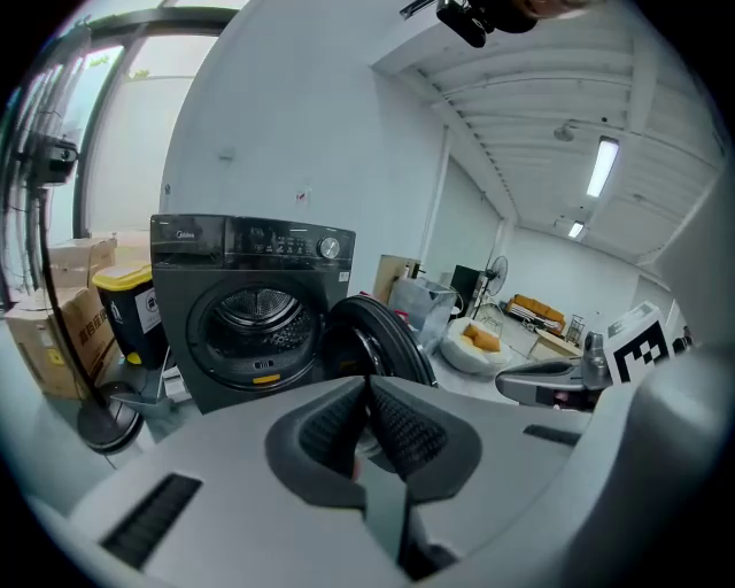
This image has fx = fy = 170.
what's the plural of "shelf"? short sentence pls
The plural of "shelf" is "shelves".
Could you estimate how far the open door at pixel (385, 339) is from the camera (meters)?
0.33 m
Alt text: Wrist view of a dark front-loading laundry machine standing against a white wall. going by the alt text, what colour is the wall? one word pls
White
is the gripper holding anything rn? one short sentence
No, the jaws don't appear to be holding anything.
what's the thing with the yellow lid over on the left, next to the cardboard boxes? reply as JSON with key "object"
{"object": "bin"}
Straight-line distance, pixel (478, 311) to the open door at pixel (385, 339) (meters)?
4.37 m
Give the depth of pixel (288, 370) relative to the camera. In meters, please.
0.64 m
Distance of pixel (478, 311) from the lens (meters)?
3.77 m
